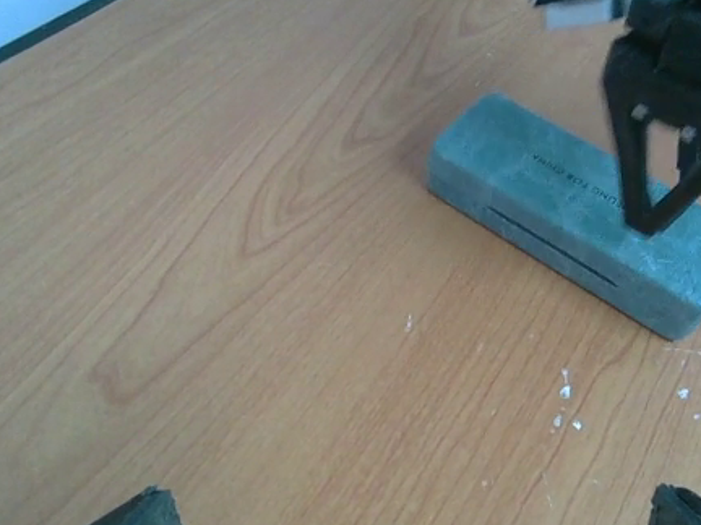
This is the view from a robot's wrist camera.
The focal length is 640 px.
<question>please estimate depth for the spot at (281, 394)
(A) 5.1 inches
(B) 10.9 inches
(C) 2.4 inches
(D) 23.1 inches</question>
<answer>(B)</answer>
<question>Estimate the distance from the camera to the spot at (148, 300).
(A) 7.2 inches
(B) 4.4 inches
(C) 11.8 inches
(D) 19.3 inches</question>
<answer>(C)</answer>
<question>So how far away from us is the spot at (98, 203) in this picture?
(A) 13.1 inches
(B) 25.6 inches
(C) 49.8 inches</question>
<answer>(A)</answer>
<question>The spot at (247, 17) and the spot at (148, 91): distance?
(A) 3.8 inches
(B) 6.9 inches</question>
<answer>(A)</answer>
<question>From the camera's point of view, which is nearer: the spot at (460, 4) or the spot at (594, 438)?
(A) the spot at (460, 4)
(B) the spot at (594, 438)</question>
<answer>(B)</answer>
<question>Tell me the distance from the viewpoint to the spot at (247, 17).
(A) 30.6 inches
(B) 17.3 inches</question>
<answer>(B)</answer>
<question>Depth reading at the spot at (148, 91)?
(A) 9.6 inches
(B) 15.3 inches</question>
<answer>(B)</answer>
